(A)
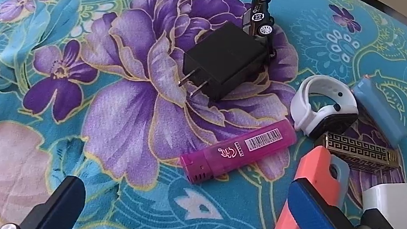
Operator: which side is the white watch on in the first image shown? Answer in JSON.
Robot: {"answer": "right"}
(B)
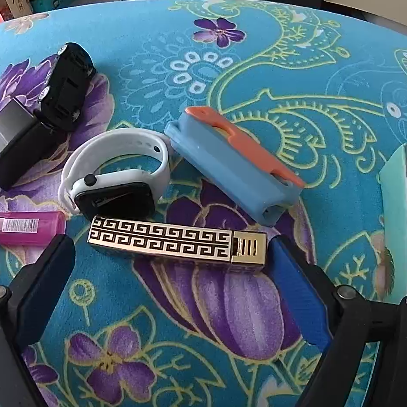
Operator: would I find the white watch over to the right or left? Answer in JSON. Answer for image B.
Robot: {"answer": "left"}
